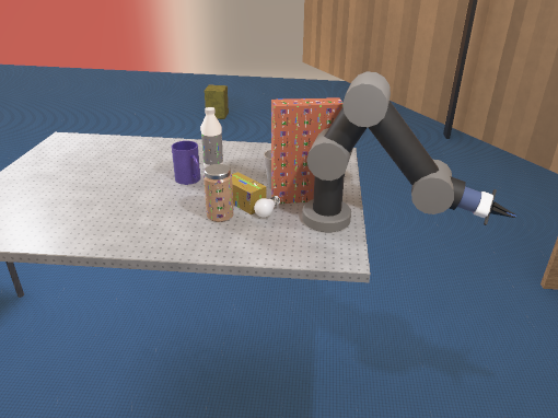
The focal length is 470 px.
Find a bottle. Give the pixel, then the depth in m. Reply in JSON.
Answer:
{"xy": [211, 139], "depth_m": 1.487}

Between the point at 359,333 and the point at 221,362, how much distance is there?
2.036 feet

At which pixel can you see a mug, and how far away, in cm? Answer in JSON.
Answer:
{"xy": [186, 162], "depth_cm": 140.9}

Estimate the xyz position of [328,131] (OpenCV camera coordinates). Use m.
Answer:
(0.122, -0.188, 1.133)

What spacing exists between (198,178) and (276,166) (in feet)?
0.977

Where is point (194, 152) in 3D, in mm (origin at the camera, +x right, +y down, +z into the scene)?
(-251, -168, 1409)

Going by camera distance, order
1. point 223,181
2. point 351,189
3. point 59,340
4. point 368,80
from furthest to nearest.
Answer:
1. point 59,340
2. point 351,189
3. point 223,181
4. point 368,80

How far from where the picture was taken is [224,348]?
2.042 metres

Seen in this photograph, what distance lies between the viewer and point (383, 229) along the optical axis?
284.7cm

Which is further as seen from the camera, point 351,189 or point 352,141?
point 351,189

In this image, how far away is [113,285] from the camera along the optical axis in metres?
2.402

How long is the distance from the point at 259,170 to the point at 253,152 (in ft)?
0.466

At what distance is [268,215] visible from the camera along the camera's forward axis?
127.2cm

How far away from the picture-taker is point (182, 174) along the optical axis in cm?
143.0

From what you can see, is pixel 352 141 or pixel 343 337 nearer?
pixel 352 141

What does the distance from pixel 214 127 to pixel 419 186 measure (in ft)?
2.229

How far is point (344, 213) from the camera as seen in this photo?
4.062 feet

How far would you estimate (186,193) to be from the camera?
140.1 centimetres

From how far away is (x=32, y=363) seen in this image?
1.981m

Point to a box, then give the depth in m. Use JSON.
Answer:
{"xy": [297, 142], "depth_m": 1.259}
